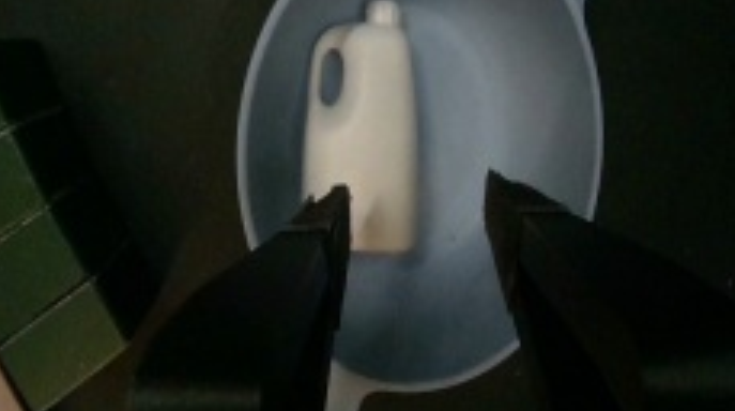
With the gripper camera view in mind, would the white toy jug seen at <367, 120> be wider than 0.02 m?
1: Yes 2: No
1
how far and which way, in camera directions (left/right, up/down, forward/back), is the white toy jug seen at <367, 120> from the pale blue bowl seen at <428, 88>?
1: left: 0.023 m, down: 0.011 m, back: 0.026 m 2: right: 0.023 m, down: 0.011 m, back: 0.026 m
1
